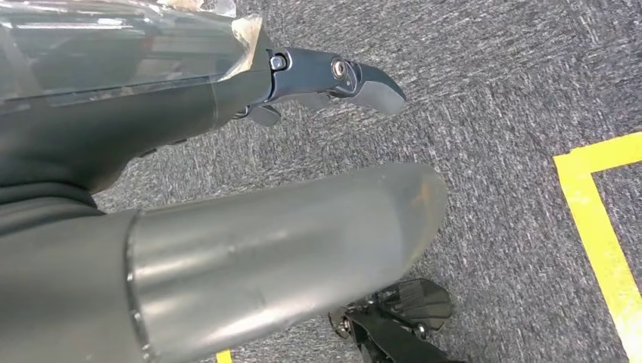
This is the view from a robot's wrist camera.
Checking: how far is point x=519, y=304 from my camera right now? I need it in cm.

approximately 20.2 cm

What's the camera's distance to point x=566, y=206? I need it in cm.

approximately 18.9 cm

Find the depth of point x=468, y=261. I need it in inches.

approximately 8.3 in

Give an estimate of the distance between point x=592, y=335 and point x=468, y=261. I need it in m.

approximately 0.077 m

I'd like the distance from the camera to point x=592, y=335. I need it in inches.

approximately 7.4 in

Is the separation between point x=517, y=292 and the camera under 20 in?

yes

